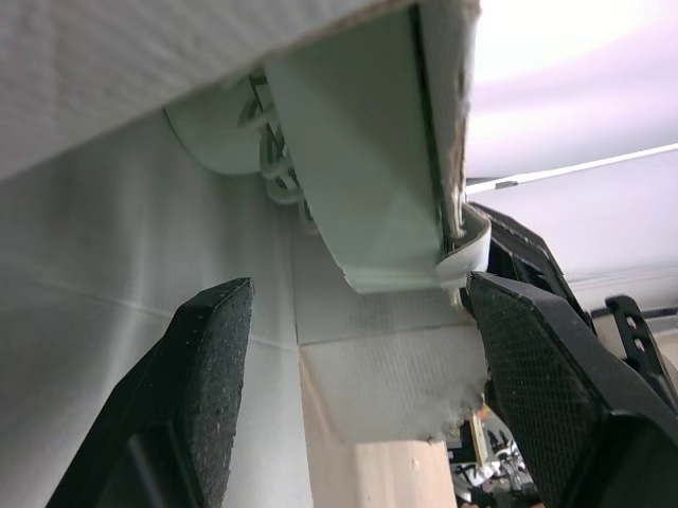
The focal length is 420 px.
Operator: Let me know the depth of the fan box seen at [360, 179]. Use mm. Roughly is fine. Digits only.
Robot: 76
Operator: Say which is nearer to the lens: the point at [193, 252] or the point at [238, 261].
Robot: point at [193, 252]
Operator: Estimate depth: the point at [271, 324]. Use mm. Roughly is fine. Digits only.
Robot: 165
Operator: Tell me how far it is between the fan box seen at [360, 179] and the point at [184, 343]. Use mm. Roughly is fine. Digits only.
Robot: 42
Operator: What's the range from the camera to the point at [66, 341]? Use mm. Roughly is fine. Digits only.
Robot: 78
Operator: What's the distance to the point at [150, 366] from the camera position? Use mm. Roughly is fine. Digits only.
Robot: 67
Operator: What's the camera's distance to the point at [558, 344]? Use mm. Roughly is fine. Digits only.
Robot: 65
